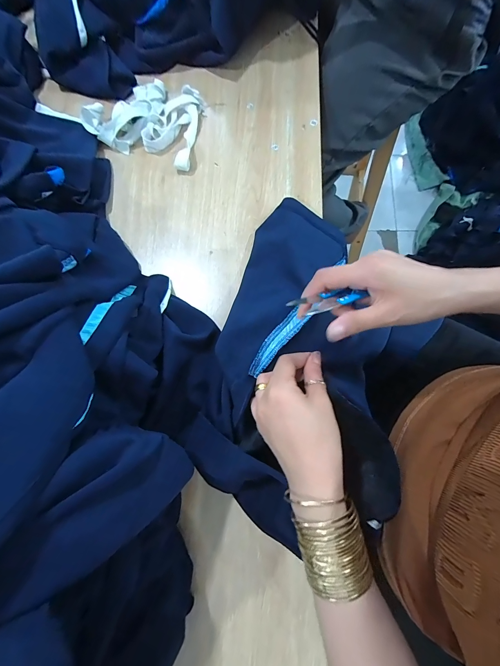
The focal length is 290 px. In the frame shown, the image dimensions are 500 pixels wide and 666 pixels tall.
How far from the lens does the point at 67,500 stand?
0.20 meters

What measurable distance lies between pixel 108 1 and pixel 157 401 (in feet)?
2.10

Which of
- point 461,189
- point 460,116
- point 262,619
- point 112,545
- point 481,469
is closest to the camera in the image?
point 481,469

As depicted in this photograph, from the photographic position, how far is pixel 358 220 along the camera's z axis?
2.558 feet

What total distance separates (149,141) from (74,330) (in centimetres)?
35.1

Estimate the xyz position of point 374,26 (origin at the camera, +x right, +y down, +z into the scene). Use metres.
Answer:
(0.207, -0.508, 0.475)

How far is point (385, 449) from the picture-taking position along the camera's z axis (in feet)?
1.04

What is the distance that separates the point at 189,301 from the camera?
39.7cm

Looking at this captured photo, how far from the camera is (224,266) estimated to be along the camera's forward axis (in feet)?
1.33

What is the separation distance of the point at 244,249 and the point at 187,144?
0.636ft

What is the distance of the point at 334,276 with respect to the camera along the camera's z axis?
249 millimetres

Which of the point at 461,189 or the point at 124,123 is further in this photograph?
the point at 461,189

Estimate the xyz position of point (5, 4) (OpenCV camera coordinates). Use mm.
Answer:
(-446, -601, 524)

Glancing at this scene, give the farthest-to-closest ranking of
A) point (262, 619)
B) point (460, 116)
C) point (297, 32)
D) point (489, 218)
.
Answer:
point (460, 116)
point (489, 218)
point (297, 32)
point (262, 619)

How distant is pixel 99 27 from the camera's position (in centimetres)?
47.3

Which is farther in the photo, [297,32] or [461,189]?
[461,189]

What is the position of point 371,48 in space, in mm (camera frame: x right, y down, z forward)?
(196, -459, 462)

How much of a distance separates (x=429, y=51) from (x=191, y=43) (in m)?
0.38

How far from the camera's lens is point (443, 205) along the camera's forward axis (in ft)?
4.07

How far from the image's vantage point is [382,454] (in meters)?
0.32

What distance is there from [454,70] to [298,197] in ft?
1.17

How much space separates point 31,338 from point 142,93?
1.494 feet

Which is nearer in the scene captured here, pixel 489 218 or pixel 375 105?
pixel 375 105
